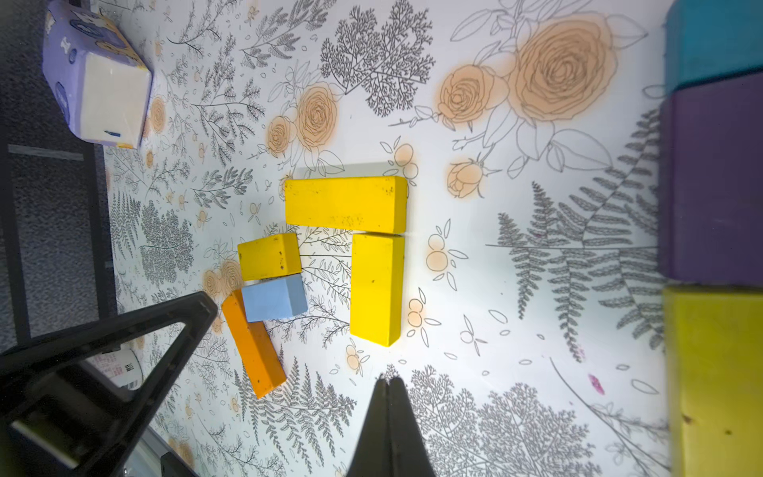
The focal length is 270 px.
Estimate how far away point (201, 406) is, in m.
0.317
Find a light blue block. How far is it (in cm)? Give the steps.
Position in the image: (274, 299)
Endpoints: (269, 280), (278, 319)
Size in the image = √((278 − 269)² + (319 − 280)²) = 40 px
Physical size ≈ 2.9 cm
Depth = focal length × physical size ÷ size in the image = 270 × 2.9 ÷ 40 = 19.6 cm
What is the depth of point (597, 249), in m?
0.115
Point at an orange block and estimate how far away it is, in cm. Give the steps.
Position in the image: (258, 353)
Endpoints: (232, 293), (272, 389)
Size in the image = √((272 − 232)² + (389 − 293)²) = 104 px
Physical size ≈ 8.4 cm
Depth = focal length × physical size ÷ size in the image = 270 × 8.4 ÷ 104 = 21.8 cm
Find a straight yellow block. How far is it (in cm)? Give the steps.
Position in the image: (377, 251)
Endpoints: (373, 342), (378, 234)
Size in the image = √((378 − 373)² + (342 − 234)²) = 108 px
Physical size ≈ 6.1 cm
Depth = focal length × physical size ÷ size in the image = 270 × 6.1 ÷ 108 = 15.2 cm
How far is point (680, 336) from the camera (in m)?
0.095
